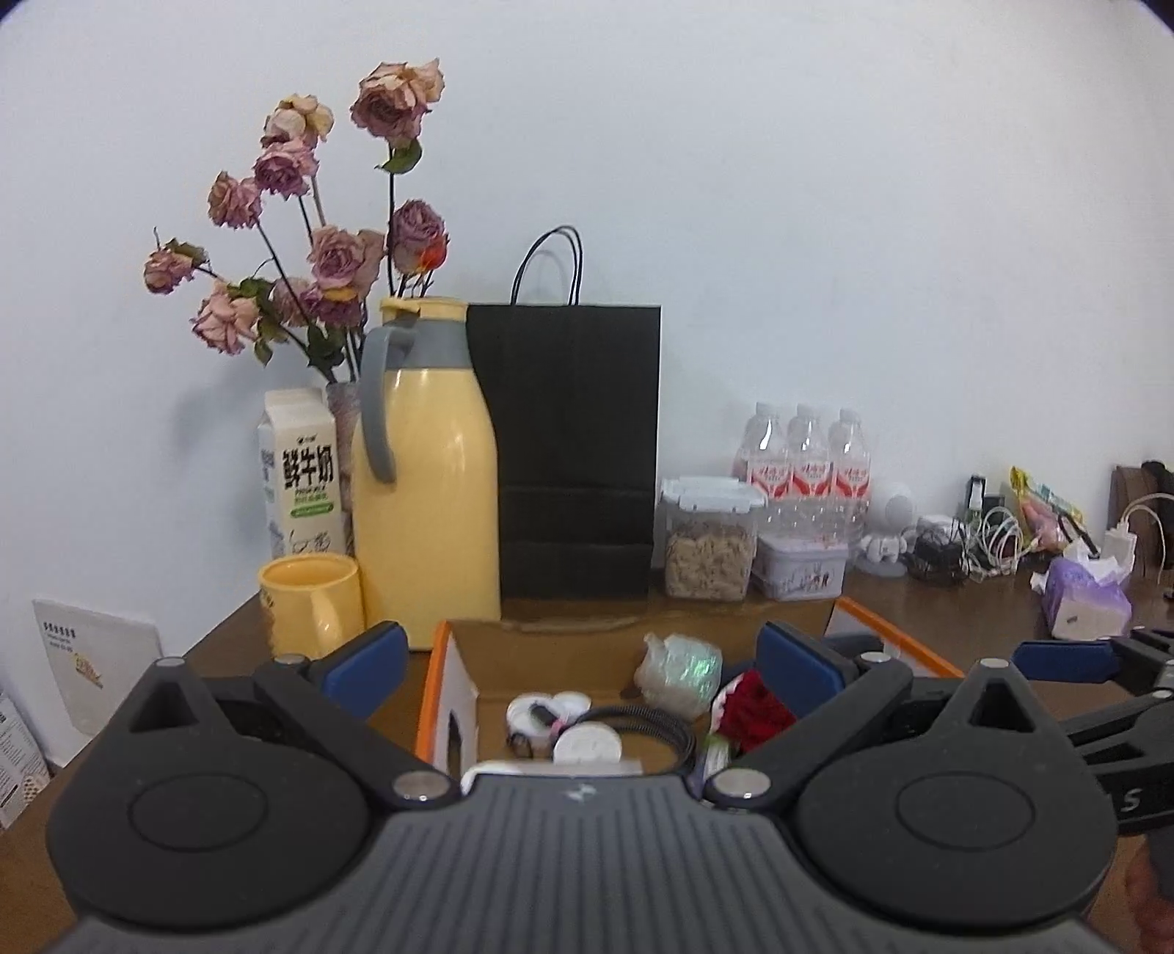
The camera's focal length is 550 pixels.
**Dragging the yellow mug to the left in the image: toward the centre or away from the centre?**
Away from the centre

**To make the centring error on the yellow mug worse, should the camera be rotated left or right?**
Right

